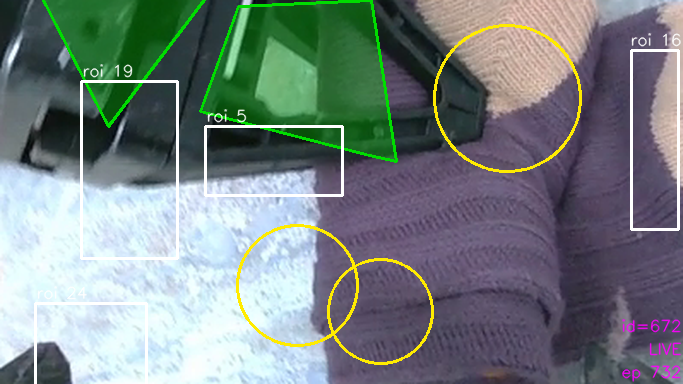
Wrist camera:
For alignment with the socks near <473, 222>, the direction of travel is right.
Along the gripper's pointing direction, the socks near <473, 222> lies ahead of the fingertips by 4.8 cm.
